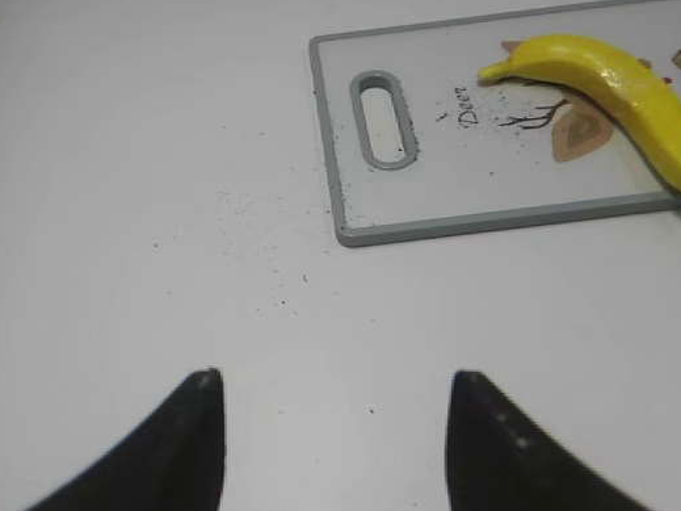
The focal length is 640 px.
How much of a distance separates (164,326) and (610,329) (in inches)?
10.39

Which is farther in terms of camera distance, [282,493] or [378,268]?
[378,268]

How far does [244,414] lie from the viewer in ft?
1.169

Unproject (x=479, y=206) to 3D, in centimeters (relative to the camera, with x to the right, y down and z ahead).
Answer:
(9.3, -3.3, 43.4)

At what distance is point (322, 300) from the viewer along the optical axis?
1.309 feet

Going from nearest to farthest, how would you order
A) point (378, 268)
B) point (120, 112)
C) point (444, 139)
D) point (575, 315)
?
point (575, 315) → point (378, 268) → point (444, 139) → point (120, 112)

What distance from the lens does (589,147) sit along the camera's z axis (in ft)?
1.514

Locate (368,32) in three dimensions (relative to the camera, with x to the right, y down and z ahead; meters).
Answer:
(0.024, -0.193, 0.556)

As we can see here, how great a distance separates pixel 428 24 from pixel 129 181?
0.943 ft

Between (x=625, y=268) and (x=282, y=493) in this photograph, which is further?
(x=625, y=268)

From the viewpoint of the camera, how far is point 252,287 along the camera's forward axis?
407 millimetres

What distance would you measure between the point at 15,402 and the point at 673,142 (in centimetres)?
43.1

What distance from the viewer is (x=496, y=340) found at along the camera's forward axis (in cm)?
37.7

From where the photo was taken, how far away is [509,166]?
455 mm

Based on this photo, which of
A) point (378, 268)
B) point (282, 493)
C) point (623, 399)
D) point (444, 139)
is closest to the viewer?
point (282, 493)

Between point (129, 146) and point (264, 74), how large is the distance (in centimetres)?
12.8

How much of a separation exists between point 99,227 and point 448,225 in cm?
23.8

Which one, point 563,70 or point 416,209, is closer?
point 416,209

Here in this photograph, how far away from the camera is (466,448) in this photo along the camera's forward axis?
107mm

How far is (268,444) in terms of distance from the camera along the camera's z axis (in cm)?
34.6

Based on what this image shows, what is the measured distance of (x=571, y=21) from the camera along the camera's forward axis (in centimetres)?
55.1

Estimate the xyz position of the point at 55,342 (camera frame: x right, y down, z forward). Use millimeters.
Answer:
(-173, 52, 389)

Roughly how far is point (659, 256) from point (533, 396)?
0.429 feet
